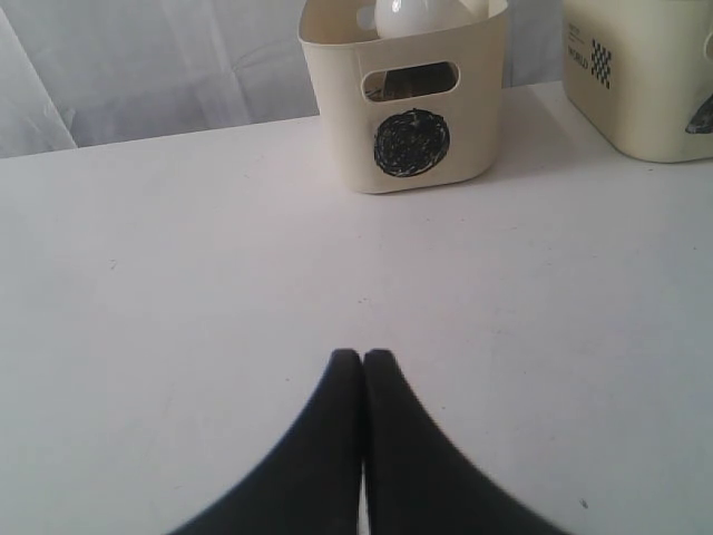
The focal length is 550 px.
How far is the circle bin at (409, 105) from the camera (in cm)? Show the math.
True size ≈ 15.8 cm
Edge pixels: (316, 96), (500, 96)
Apparent size = 500 - 316 = 184 px
Depth = focal length * true size / apparent size = 550 * 15.8 / 184 = 47.2 cm
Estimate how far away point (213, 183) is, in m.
0.589
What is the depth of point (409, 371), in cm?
33.2
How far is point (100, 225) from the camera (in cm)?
54.8
